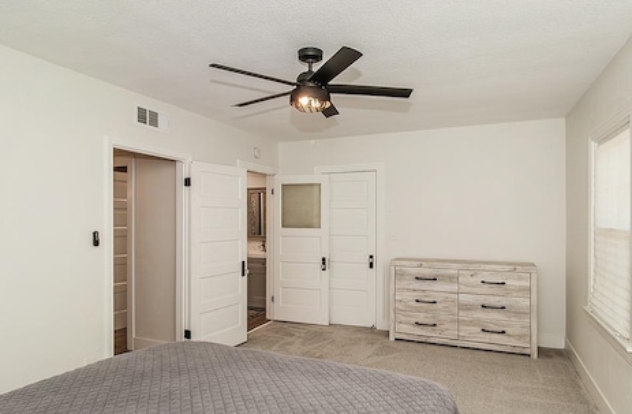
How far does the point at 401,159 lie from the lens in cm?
511

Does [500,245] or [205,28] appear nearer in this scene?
[205,28]

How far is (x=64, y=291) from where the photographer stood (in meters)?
2.90

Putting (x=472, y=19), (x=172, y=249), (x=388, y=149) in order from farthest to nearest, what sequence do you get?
1. (x=388, y=149)
2. (x=172, y=249)
3. (x=472, y=19)

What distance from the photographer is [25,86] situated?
273 cm

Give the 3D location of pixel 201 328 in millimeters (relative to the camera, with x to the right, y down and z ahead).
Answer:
(-1203, 1282, 4078)

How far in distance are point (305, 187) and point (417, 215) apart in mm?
1612

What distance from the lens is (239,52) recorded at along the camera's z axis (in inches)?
105

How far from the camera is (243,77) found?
308 centimetres

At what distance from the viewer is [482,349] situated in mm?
4245

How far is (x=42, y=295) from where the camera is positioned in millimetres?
2762

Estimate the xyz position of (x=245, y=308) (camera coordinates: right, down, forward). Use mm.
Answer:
(-853, 1223, 4676)

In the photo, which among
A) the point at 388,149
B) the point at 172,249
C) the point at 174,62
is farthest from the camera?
the point at 388,149

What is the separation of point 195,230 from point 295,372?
2.53 metres

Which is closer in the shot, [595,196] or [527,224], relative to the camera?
[595,196]

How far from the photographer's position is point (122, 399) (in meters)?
1.60

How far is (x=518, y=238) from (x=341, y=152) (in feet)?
8.16

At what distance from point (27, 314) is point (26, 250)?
436 mm

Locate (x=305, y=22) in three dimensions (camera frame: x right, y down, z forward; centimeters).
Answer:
(-6, -104, 226)

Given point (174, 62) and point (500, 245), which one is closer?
point (174, 62)

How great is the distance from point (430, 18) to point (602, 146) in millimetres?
1936

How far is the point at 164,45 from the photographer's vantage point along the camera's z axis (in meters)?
2.59

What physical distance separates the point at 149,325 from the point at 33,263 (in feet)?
6.32
